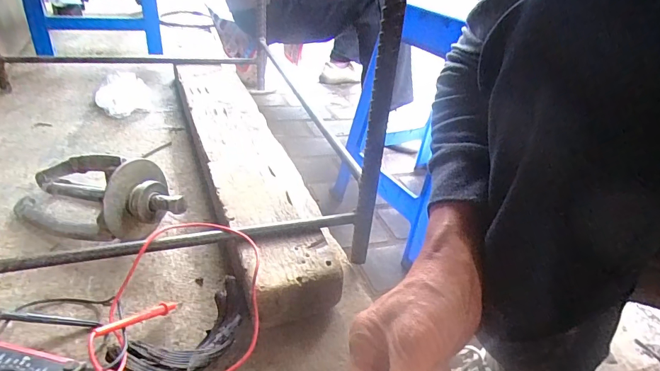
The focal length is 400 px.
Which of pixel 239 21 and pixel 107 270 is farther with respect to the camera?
pixel 239 21

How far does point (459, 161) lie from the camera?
1.115 feet

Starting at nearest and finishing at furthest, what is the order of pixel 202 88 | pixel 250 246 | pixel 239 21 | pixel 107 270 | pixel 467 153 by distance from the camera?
pixel 467 153 < pixel 250 246 < pixel 107 270 < pixel 202 88 < pixel 239 21

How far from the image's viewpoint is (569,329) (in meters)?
0.29

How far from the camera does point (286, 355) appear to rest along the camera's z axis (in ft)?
1.26

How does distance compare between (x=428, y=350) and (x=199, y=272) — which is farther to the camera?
(x=199, y=272)

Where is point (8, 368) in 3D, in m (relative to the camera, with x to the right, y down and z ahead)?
(-0.252, 0.144, 0.316)

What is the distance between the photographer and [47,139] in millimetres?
692

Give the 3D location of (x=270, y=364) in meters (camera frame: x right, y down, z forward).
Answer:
(-0.055, 0.166, 0.372)

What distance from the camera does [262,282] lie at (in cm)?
37.5

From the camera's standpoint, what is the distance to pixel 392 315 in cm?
28.1

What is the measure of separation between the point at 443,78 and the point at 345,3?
846mm

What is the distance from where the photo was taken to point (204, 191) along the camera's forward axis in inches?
23.66

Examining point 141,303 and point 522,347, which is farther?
point 141,303

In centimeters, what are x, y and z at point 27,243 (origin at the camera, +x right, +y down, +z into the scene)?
(-36.3, 6.9, 48.3)

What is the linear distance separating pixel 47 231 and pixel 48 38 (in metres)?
0.76

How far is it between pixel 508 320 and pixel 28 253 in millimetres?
517

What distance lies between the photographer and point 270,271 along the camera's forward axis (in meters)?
0.39

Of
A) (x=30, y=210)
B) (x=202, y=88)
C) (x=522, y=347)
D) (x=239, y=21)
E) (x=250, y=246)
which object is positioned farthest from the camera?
(x=239, y=21)

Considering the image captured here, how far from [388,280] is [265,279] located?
1.377 feet

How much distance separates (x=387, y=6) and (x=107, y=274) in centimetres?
40.3

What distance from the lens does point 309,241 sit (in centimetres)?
43.3

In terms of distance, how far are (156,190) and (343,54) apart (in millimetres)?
1427
